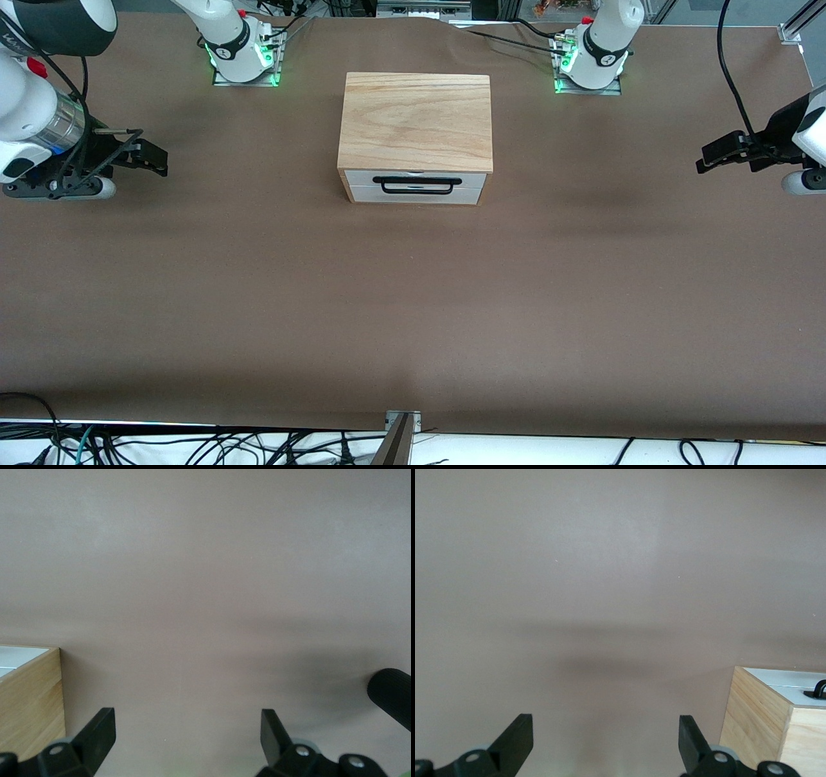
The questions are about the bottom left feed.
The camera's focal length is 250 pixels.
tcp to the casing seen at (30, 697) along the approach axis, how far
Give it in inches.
10.8 inches
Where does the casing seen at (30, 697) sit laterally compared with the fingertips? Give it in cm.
left by 30.7 centimeters
